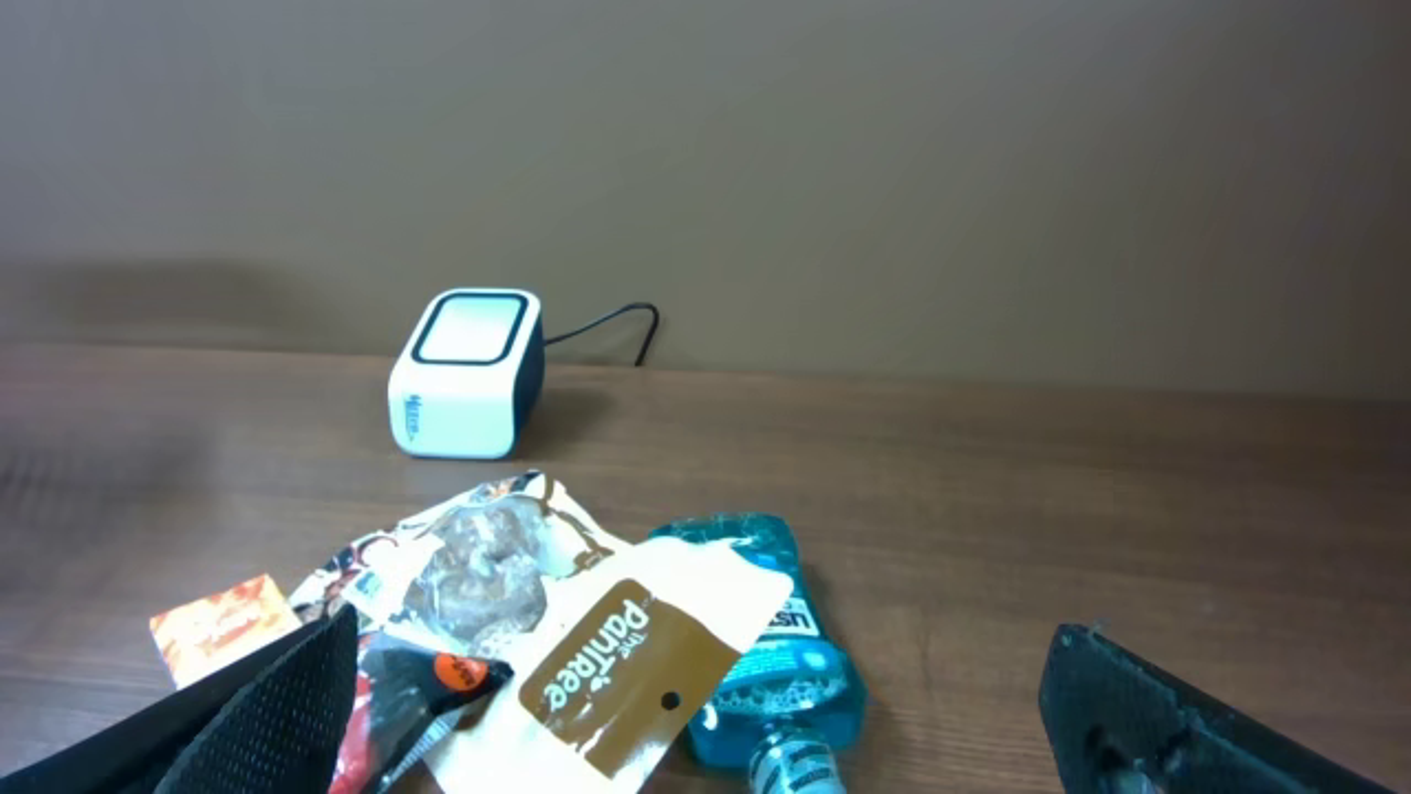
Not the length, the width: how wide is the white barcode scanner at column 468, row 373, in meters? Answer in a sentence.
Edge to edge, the white barcode scanner at column 468, row 373 spans 0.105 m.
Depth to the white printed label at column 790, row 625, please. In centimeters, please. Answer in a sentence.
In camera coordinates, the white printed label at column 790, row 625 has a depth of 30.3 cm.
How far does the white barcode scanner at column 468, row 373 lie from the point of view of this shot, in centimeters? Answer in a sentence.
The distance between the lens and the white barcode scanner at column 468, row 373 is 48.4 cm.
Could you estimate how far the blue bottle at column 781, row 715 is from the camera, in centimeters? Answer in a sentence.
Seen from the camera, the blue bottle at column 781, row 715 lies at a depth of 27.0 cm.
